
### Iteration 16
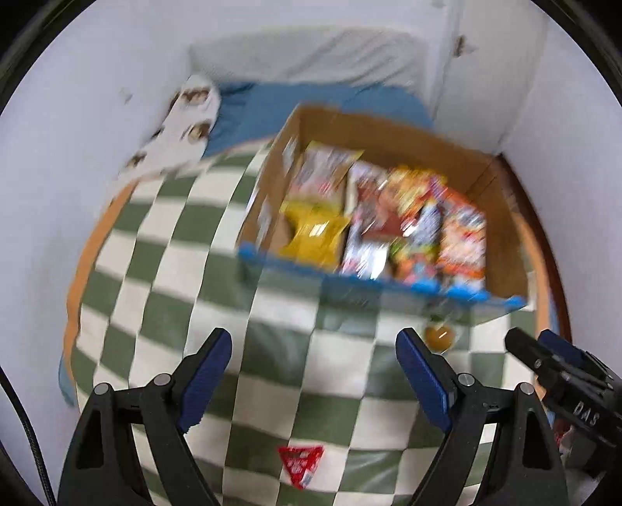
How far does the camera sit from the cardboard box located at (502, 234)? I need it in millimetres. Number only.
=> 259
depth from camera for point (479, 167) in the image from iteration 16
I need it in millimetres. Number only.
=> 320
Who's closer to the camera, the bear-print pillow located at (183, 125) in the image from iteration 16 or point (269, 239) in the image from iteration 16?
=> point (269, 239) in the image from iteration 16

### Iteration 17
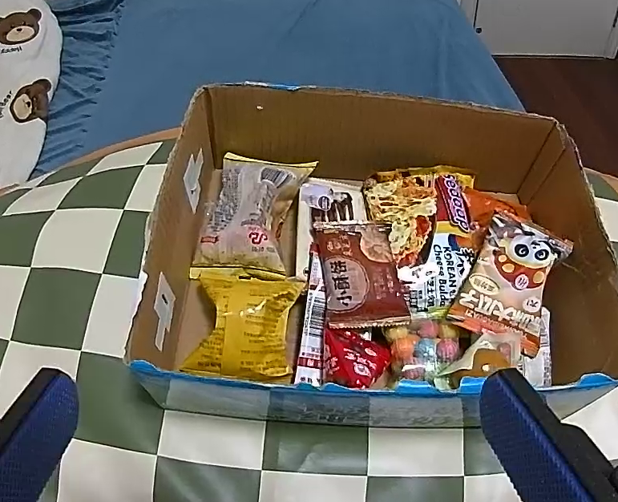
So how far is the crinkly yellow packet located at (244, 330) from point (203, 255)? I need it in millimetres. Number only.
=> 95
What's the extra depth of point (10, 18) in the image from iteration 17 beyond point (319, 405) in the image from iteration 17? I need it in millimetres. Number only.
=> 955
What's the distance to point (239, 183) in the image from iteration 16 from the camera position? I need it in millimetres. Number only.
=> 386
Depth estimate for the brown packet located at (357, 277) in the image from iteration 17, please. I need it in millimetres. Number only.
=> 416
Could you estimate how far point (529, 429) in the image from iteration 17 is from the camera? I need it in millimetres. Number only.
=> 97
